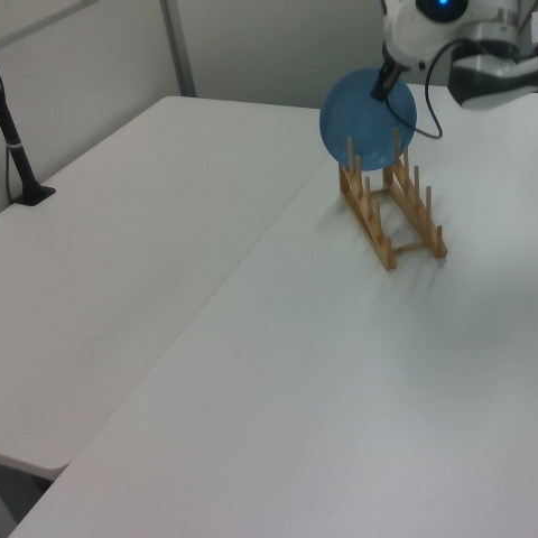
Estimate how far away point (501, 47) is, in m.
0.98
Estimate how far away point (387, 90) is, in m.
1.18
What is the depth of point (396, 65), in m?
1.14
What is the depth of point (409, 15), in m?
0.96
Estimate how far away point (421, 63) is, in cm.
108.7
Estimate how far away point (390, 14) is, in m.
1.07
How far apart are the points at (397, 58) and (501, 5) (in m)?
0.18
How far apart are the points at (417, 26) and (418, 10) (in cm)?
2.2
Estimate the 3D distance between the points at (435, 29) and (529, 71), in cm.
14.3
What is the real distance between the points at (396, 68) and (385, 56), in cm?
2.8
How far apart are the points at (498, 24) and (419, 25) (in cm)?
12.0
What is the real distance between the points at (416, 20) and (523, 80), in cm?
17.2
